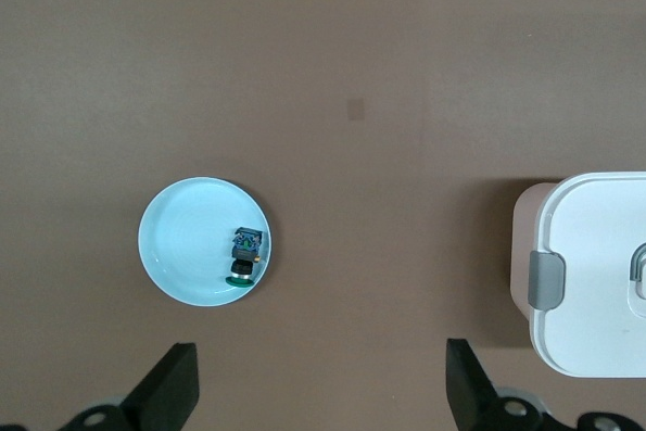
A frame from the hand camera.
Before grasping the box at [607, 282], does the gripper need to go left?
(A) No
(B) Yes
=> A
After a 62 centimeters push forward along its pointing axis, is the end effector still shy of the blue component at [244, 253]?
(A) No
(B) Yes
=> A
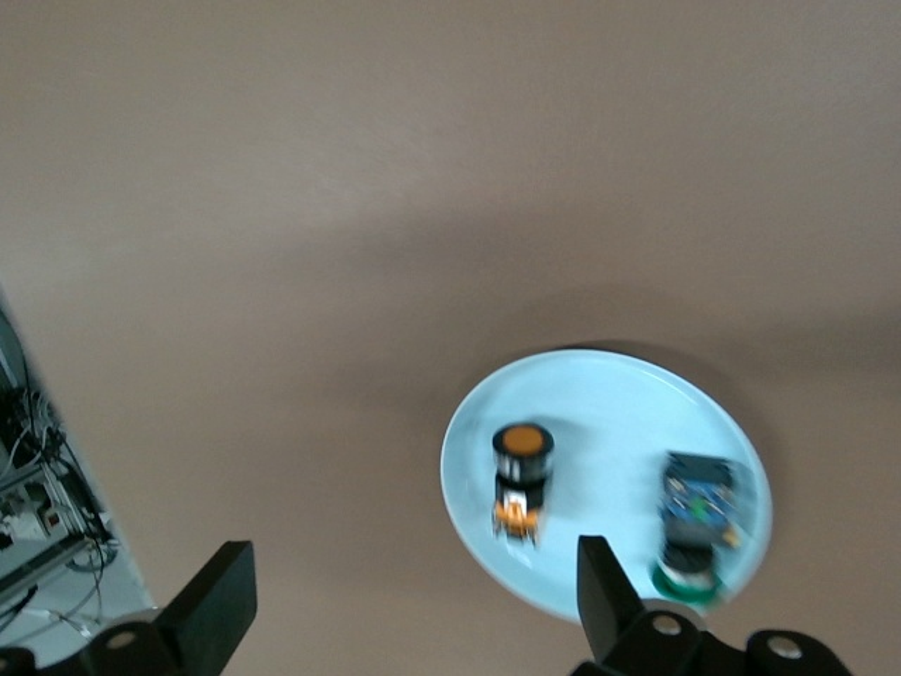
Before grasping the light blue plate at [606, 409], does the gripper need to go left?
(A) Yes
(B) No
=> B
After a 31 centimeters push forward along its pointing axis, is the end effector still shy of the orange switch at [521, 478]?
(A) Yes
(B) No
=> B
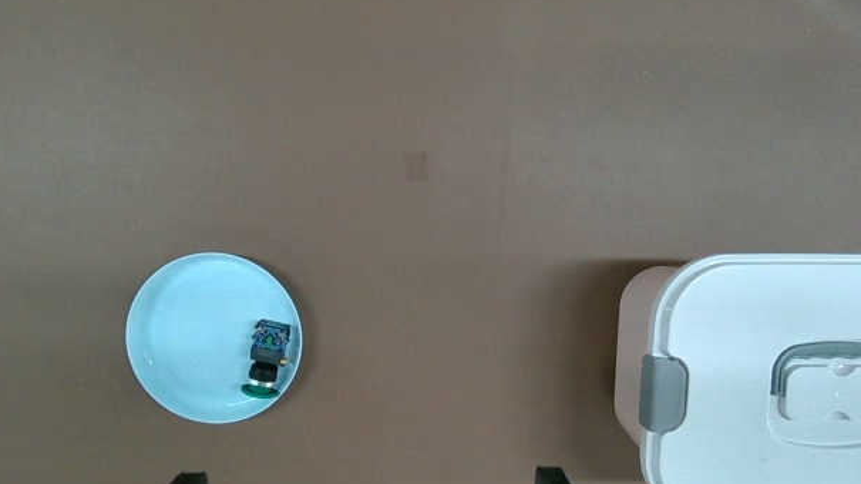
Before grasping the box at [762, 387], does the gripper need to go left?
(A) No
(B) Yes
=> A
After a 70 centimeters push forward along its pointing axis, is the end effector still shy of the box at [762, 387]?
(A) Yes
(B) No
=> B
